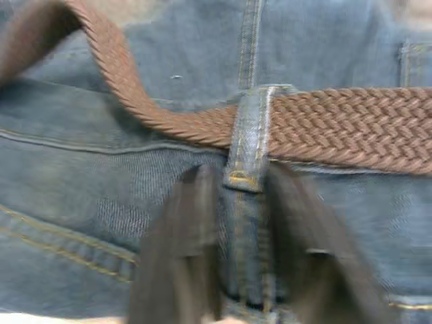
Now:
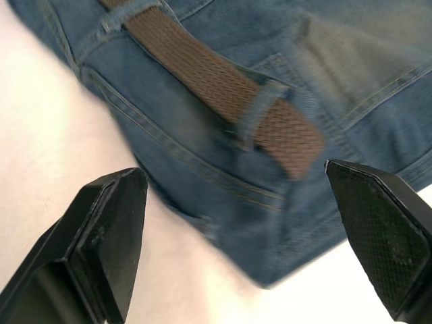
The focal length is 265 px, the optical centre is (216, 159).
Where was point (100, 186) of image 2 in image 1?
on the gripper
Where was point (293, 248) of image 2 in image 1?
out of view
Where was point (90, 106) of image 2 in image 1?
out of view
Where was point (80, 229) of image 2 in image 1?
on the gripper
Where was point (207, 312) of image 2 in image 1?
out of view
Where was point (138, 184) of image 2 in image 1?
on the gripper
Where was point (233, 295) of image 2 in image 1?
out of view
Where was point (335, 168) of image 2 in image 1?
on the gripper
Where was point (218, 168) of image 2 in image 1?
out of view
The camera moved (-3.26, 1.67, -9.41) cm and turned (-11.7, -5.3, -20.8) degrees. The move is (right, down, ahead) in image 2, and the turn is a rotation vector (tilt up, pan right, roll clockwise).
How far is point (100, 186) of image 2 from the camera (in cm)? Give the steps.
In image 1: it moves with the camera, so can't triangulate
Estimated depth ≈ 7.3 cm
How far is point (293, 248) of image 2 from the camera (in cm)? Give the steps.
In image 1: out of view, so can't triangulate
Estimated depth ≈ 17.2 cm
